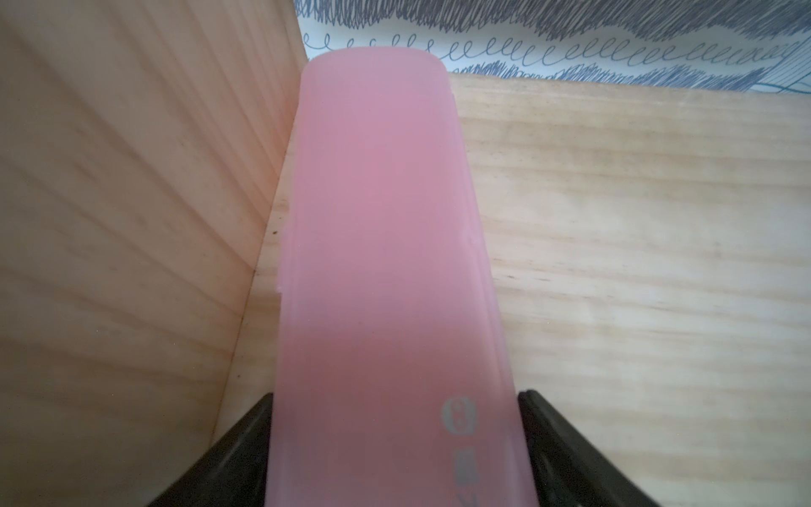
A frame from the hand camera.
Compute the x-y correction (tool frame, no approach) needed to point the gripper at the pink case at pixel <401, 199>. (Unit: m) Leave out the unit. Count right and up as positive.
(0.00, 0.05)

What's the approach distance from the fingertips to the pink case at pixel <401, 199>? (Unit: m) Leave out the unit.
0.05

